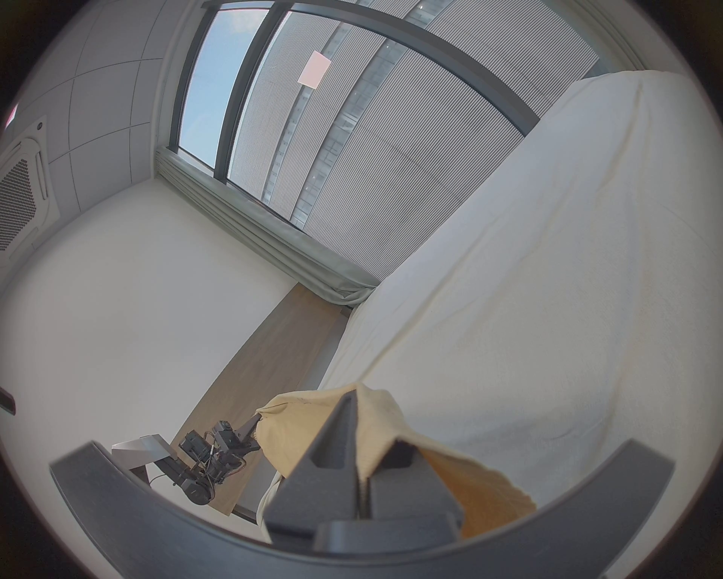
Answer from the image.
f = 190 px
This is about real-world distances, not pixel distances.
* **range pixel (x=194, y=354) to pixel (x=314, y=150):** 53.1 inches
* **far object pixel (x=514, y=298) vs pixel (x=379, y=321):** Pixel (x=379, y=321)
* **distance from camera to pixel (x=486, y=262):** 16.7 inches
